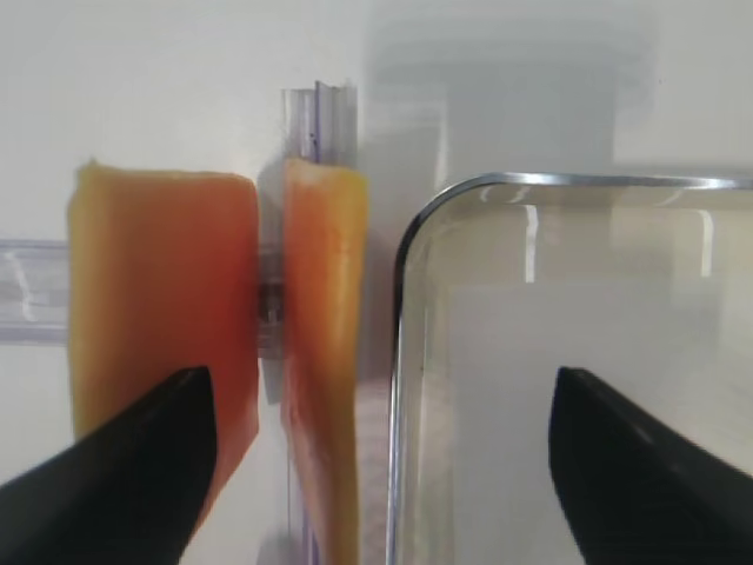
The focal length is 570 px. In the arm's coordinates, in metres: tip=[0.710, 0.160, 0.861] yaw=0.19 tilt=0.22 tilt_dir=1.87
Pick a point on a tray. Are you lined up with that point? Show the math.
Tray: pixel (530, 276)
Going straight down, the gripper lands at: (384, 306)
Offset right in the picture ≈ 0.049 m
Offset up in the picture ≈ 0.011 m
Picture right, in the arm's axes = (cos(yaw), sin(yaw)) = (cos(0.19), sin(0.19)) = (0.982, 0.189)
Picture up, in the arm's axes = (-sin(yaw), cos(yaw)) = (-0.189, 0.982)
Move = offset right × picture right + offset up × picture up = 0.049 × (0.982, 0.189) + 0.011 × (-0.189, 0.982) = (0.046, 0.020) m
New position = tip + move = (0.710, 0.160) + (0.046, 0.020) = (0.756, 0.180) m
Length of the move = √(0.046² + 0.020²) = 0.050 m
Lined up (within 0.02 m)? 0.050 ≥ 0.02, so no
